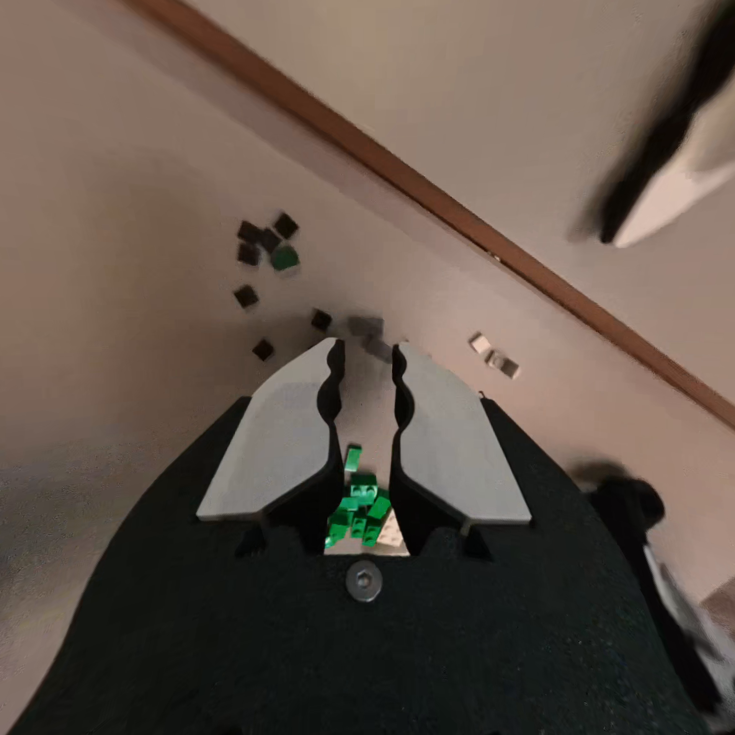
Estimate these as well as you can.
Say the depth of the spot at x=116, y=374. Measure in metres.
0.161 m.
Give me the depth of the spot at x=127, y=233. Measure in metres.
0.140 m.
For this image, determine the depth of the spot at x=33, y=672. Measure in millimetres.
235 mm.
